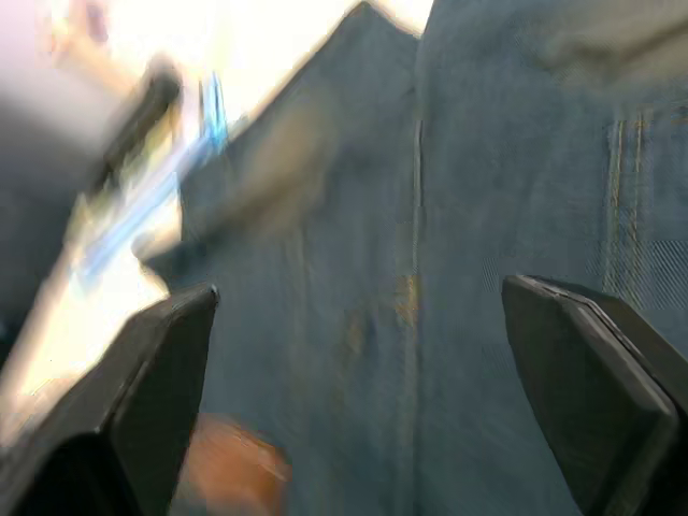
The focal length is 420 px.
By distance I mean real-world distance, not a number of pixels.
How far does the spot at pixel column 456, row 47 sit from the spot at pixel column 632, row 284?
17.2 centimeters

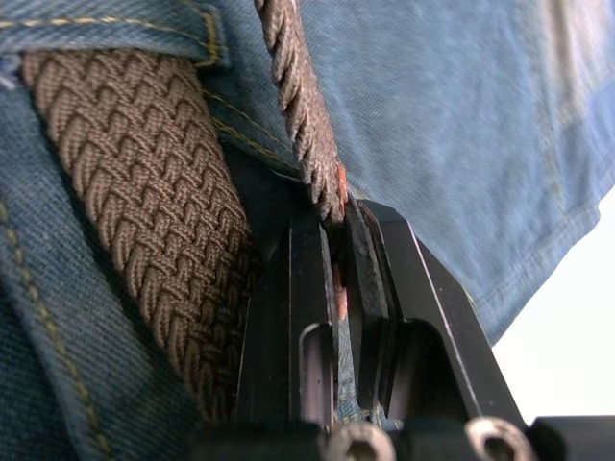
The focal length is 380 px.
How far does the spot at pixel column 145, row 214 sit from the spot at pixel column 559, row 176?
26.6 centimeters

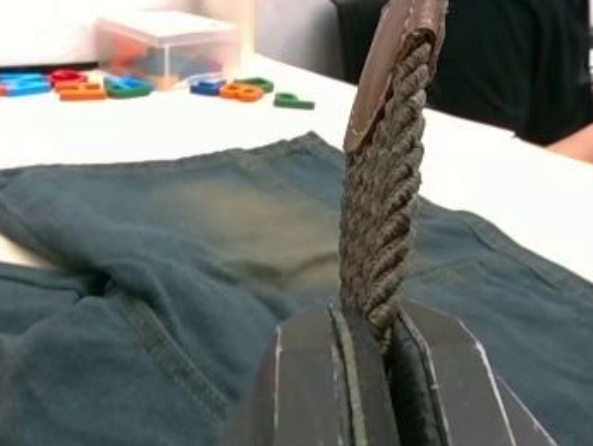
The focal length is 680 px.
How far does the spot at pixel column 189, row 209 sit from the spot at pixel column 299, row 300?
14.0 centimeters

